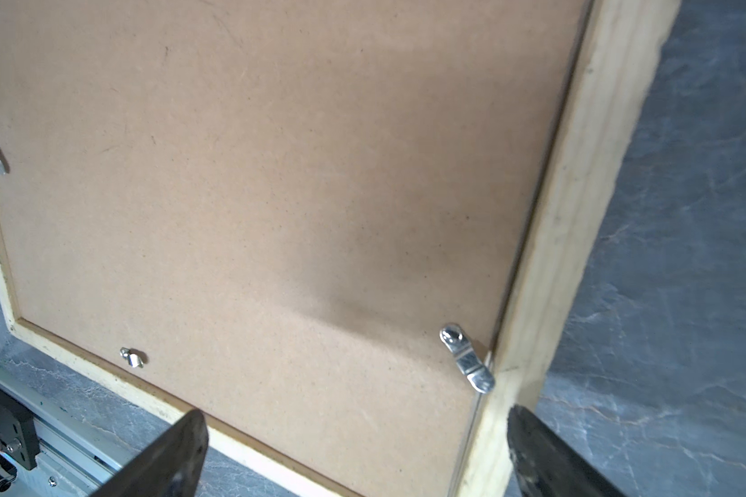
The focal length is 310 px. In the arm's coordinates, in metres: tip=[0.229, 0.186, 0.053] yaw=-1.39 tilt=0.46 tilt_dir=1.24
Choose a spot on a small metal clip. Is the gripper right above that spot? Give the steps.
Small metal clip: pixel (465, 360)
Going straight down, the gripper lands at: (390, 356)
Gap right in the picture ≈ 0.030 m
Gap up in the picture ≈ 0.009 m
Picture right, in the arm's axes = (cos(yaw), sin(yaw)) = (cos(-1.39), sin(-1.39)) = (0.180, -0.984)
Picture up, in the arm's axes = (-sin(yaw), cos(yaw)) = (0.984, 0.180)
Move = gap right × picture right + gap up × picture up = 0.030 × (0.180, -0.984) + 0.009 × (0.984, 0.180) = (0.014, -0.028) m
Target = tip + move = (0.229, 0.186) + (0.014, -0.028) = (0.243, 0.158) m
Length of the move = √(0.014² + (-0.028)²) = 0.031 m
Lined up (within 0.02 m)? 0.031 ≥ 0.02, so no
